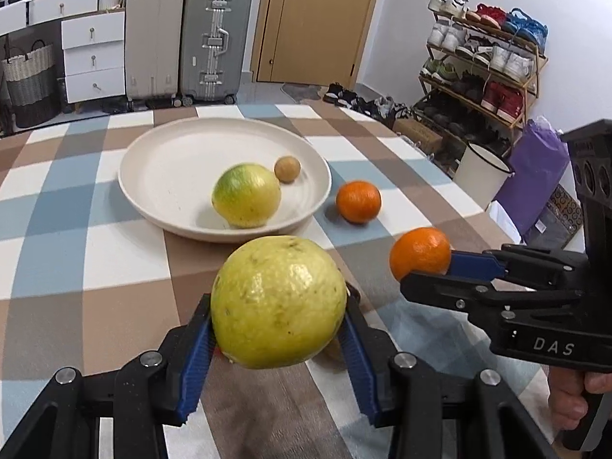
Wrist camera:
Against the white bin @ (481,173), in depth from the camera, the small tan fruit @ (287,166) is closer.
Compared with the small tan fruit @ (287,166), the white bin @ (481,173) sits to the right in the photo.
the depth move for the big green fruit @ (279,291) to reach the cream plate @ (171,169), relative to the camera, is farther
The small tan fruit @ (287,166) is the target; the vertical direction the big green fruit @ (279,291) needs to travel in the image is up.
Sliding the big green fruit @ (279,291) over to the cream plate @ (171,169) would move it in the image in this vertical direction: up.
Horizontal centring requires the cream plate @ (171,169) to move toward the right.
